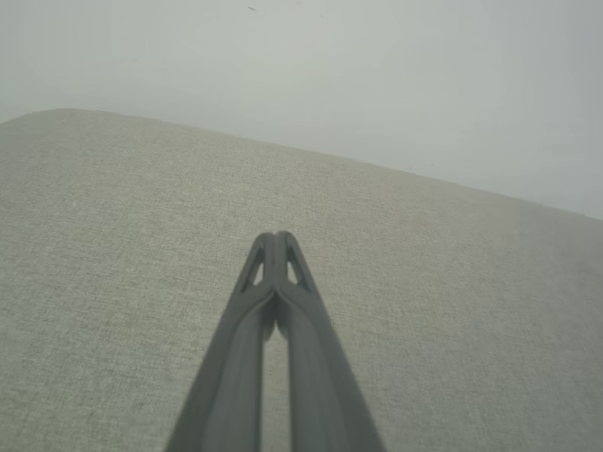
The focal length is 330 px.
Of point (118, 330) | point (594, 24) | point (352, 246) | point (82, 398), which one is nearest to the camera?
point (82, 398)

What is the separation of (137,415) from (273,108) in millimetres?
574

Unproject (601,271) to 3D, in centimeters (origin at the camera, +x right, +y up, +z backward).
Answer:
(35.0, -5.4, -37.7)

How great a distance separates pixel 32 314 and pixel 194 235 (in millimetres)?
121

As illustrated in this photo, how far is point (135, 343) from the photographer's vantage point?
0.195 m

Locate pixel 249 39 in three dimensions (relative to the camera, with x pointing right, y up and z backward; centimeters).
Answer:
(-9.2, 33.5, -56.4)

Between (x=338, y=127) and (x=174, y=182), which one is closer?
(x=174, y=182)

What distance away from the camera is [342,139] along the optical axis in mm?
665

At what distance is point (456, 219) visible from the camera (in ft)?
1.310

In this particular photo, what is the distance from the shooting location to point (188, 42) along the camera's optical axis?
569mm

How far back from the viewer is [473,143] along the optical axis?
668mm

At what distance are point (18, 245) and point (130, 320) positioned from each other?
0.372 feet

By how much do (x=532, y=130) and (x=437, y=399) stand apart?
0.652 meters

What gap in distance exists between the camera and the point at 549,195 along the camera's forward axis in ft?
2.401

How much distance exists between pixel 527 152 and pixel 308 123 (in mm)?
461

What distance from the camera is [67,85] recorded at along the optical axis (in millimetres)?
619

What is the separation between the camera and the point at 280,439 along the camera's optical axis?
177 mm

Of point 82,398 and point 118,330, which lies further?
point 118,330

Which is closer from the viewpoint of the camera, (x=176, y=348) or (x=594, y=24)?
(x=176, y=348)

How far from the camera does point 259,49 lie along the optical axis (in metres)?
0.573

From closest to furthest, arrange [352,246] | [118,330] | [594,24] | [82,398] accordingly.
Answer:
[82,398] < [118,330] < [352,246] < [594,24]

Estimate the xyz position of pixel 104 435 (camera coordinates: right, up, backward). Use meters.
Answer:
(-0.101, -0.108, -0.160)

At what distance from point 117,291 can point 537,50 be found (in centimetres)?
74.0
